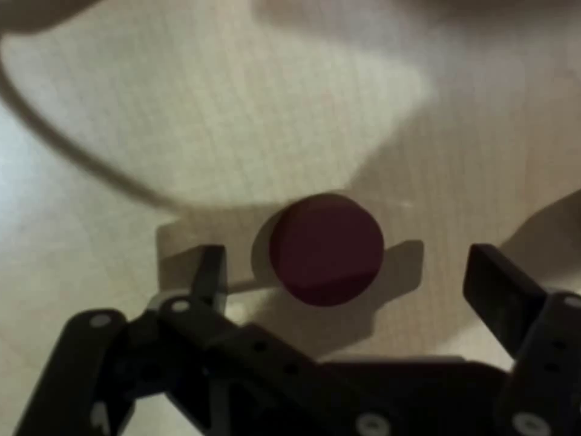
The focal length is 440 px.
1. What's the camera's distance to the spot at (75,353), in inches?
Roughly 3.6 inches from the viewpoint.
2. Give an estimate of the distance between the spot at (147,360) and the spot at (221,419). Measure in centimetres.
It's about 2.6 centimetres.
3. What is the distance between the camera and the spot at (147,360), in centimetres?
The spot at (147,360) sits about 11.0 centimetres away.
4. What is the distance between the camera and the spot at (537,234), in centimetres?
Roughly 19.2 centimetres from the viewpoint.
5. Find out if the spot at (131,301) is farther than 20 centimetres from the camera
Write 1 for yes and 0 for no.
0
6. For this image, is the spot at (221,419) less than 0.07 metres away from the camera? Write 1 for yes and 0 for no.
0
